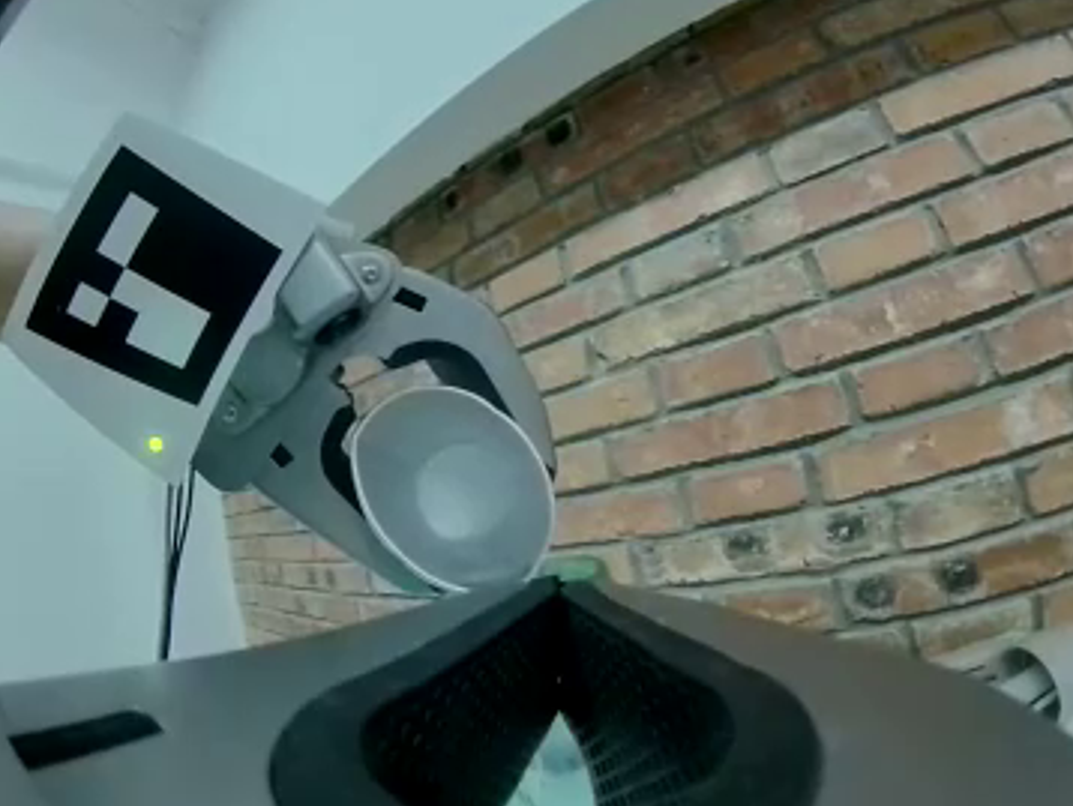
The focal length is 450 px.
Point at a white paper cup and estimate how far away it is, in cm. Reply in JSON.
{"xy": [457, 492], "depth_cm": 16.8}
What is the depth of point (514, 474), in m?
0.166
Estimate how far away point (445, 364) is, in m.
0.187
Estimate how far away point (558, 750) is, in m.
0.333
